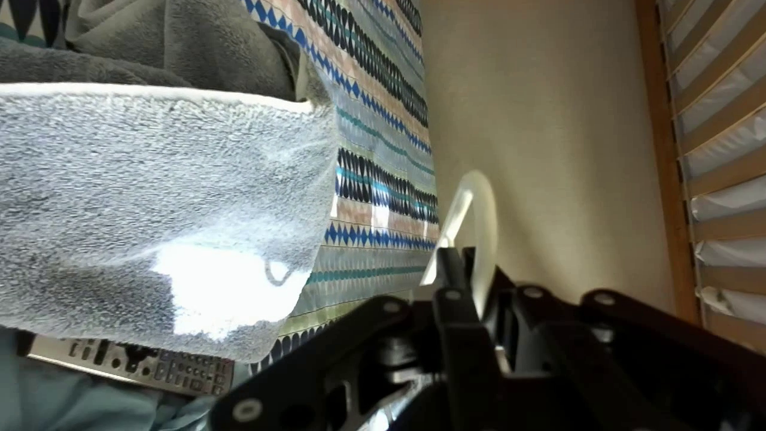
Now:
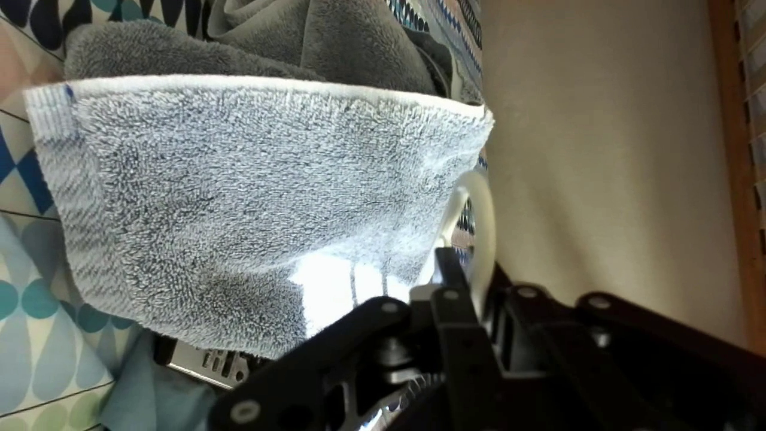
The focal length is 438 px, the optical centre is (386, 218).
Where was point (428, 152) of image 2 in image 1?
[263, 146]
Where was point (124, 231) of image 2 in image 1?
out of view
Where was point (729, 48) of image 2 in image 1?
[651, 29]
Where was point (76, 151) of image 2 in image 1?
out of view
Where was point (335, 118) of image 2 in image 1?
[160, 118]
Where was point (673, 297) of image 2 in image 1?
[612, 269]
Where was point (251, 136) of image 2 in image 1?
[77, 138]
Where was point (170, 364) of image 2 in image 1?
[30, 355]
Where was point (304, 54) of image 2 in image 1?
[167, 55]
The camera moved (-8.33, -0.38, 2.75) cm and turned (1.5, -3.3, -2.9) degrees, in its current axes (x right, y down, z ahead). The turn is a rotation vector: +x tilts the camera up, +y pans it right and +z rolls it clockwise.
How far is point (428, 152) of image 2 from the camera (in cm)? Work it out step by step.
Same point in image 1: (263, 146)
Lens distortion: small
Without the rotation = (263, 146) rotated by (-1.5, 3.3, 2.9) degrees = (294, 153)
Parallax in x = 294 - 428 = -134 px
Pixels from centre = 294 - 386 = -92 px
Depth = (focal length * move right - pixels from centre * move ahead) / parallax = (438 * (-8.33) - (-92) * 2.75) / (-134) = (-3648.54 - (-253)) / (-134) = -3395.54 / (-134) = 25.3 cm
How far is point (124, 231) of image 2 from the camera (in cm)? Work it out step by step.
Same point in image 1: out of view, so can't triangulate
Estimated depth: about 20.3 cm
